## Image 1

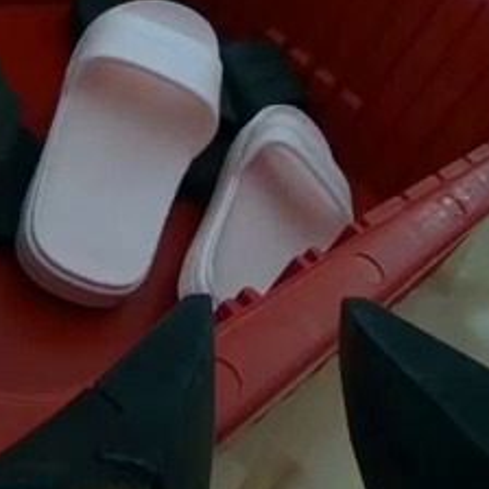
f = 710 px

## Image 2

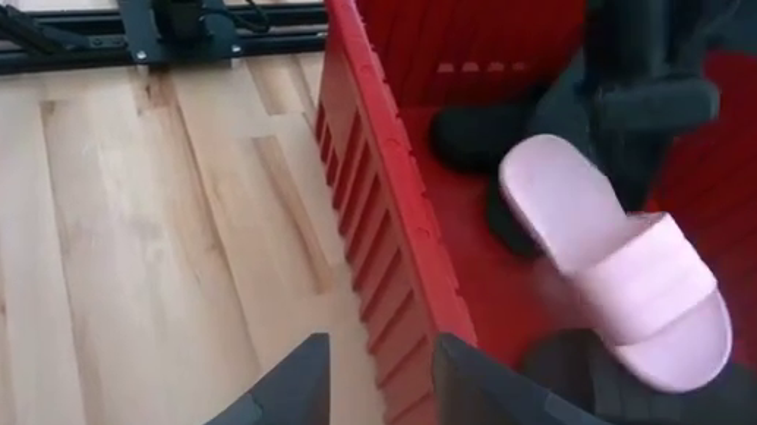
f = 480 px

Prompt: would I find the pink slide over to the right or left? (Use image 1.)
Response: Left

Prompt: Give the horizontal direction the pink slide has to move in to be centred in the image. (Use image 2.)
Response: Left

